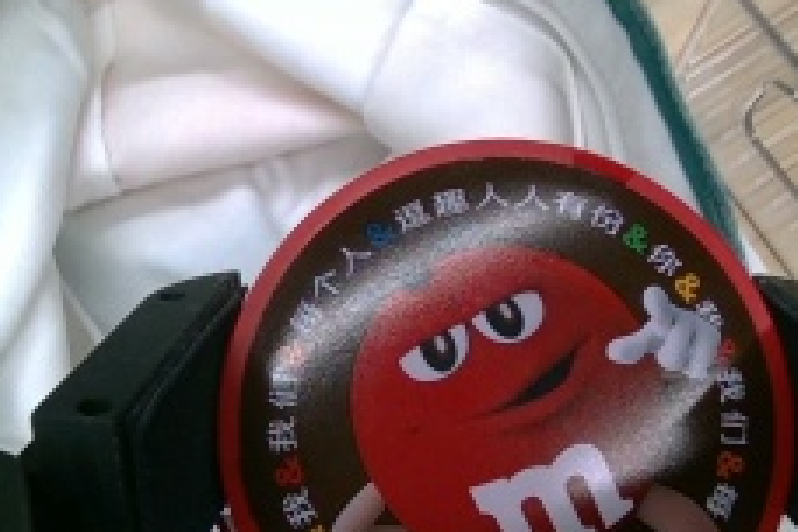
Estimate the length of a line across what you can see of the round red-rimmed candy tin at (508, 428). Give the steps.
Real span ≈ 6.2 cm
Endpoints: (222, 428), (789, 428)
Span in the image = 789 - 222 = 567 px
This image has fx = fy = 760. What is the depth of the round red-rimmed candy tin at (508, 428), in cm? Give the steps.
Distance from the camera = focal length * real span / span in the image = 760 * 6.2 / 567 = 8.3 cm
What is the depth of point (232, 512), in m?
0.082
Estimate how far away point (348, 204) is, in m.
0.085
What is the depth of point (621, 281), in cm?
8.3
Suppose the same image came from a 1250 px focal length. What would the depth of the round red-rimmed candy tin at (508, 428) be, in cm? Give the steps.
Distance from the camera = focal length * real span / span in the image = 1250 * 6.2 / 567 = 13.7 cm
